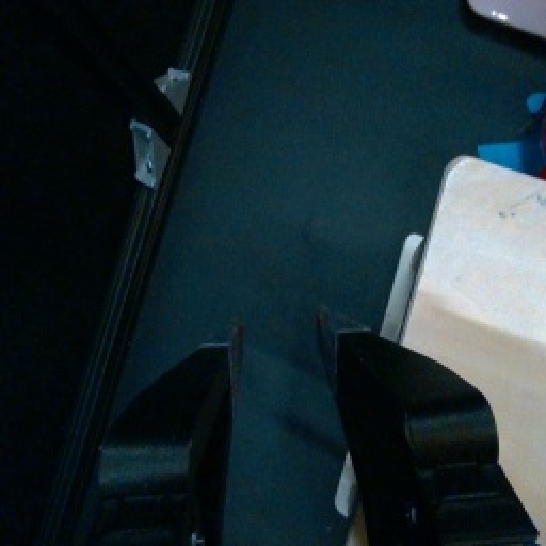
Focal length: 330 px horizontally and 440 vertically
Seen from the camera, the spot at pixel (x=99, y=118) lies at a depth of 26 cm.
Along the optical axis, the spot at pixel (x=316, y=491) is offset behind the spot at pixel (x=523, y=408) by 13 cm.
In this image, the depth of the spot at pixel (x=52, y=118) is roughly 22 cm.
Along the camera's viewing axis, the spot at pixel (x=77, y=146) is 25 cm out.
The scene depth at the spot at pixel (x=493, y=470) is 7 cm.
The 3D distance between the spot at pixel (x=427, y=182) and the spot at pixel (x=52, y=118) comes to 28 cm.
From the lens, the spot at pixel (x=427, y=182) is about 27 cm away.
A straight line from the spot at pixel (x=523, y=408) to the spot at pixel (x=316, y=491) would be 17 cm long.
